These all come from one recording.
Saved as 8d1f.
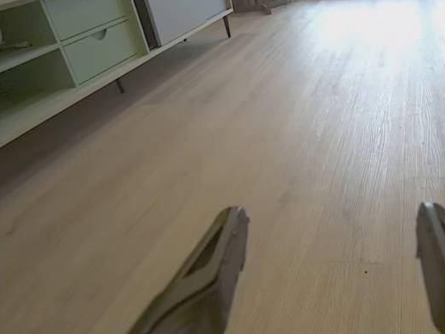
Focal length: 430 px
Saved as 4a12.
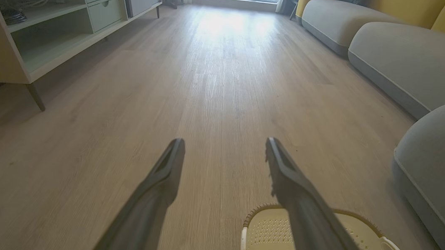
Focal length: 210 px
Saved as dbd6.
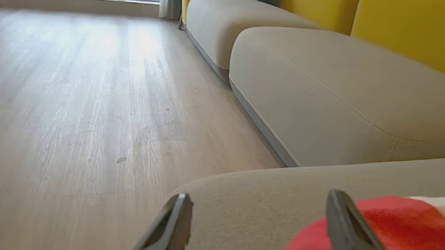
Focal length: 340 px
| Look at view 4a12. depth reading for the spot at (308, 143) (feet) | 3 |
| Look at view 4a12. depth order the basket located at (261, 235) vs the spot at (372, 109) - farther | spot at (372, 109) |
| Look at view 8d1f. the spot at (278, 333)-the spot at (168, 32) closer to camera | spot at (278, 333) |
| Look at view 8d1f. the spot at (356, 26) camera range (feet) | 8 |
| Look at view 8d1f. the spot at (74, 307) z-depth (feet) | 3 |
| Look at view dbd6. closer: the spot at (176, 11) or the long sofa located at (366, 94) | long sofa located at (366, 94) |
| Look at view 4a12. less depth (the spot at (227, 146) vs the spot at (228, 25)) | spot at (227, 146) |
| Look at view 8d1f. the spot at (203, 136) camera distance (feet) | 5 |
